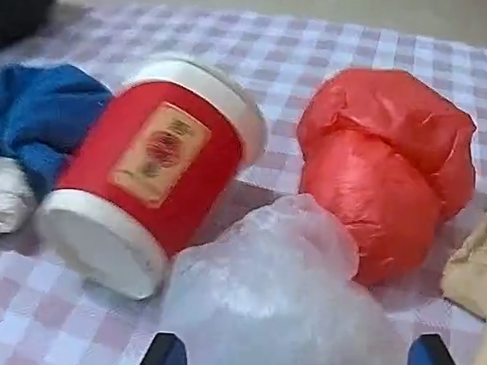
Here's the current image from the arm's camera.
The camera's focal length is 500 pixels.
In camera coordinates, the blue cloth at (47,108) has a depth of 0.211 metres.
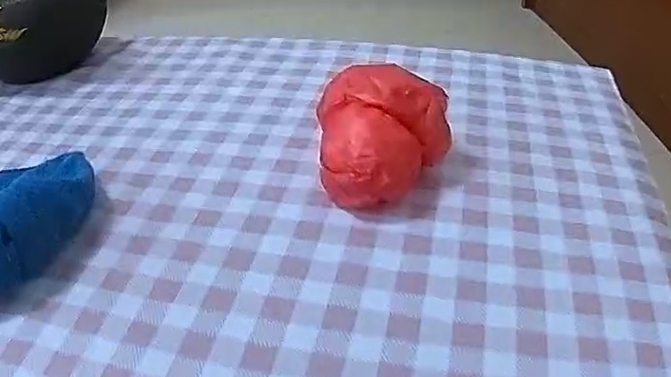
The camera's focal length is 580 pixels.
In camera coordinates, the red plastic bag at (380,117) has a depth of 0.315 metres.
